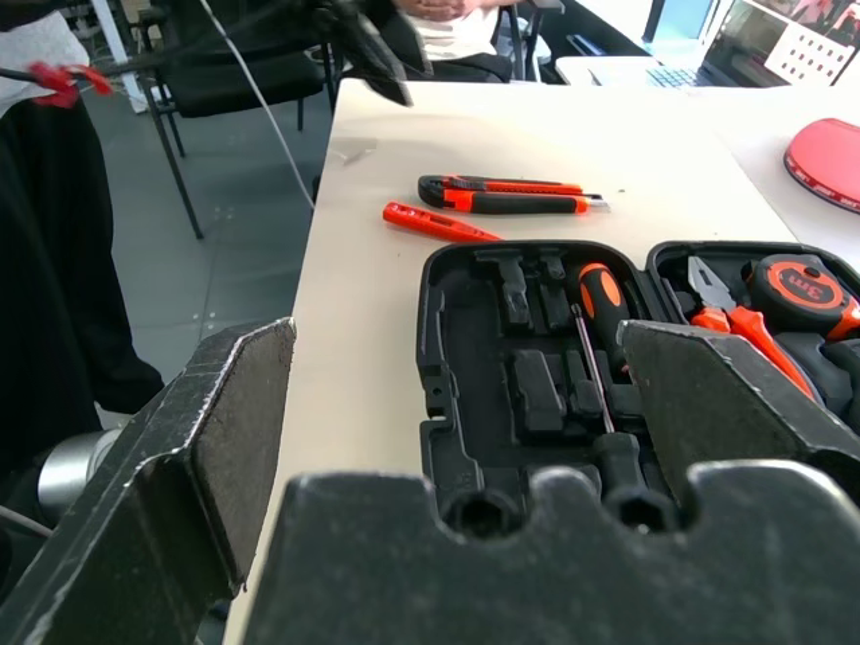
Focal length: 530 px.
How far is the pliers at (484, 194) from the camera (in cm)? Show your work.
Actual span: about 15.2 cm
Edge pixels: (419, 190), (605, 204)
Span in the image = sqrt((605 - 419)^2 + (204 - 190)^2) = 187 px
Depth = focal length * actual span / span in the image = 530 * 15.2 / 187 = 43.1 cm
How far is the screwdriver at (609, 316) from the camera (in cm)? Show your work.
Actual span: about 2.3 cm
Edge pixels: (593, 323), (628, 309)
Span in the image = sqrt((628 - 593)^2 + (323 - 309)^2) = 38 px
Depth = focal length * actual span / span in the image = 530 * 2.3 / 38 = 32.1 cm
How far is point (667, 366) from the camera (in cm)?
8.5
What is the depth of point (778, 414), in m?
0.061
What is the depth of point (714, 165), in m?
0.488
